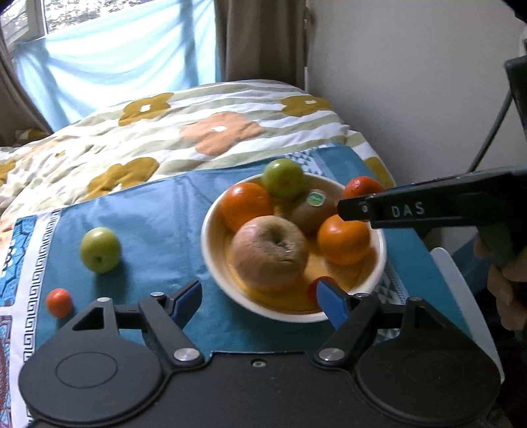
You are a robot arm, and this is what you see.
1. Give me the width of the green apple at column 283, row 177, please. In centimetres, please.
Around 4.9 centimetres.
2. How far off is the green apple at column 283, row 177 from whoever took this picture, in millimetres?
Around 276 millimetres.
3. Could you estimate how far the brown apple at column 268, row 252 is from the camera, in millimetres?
Around 200 millimetres.
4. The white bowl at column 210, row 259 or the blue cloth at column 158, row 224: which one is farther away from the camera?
The blue cloth.
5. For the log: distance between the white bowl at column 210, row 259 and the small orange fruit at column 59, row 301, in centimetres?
Around 19.1 centimetres.
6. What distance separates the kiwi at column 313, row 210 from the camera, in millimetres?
Around 268 millimetres.
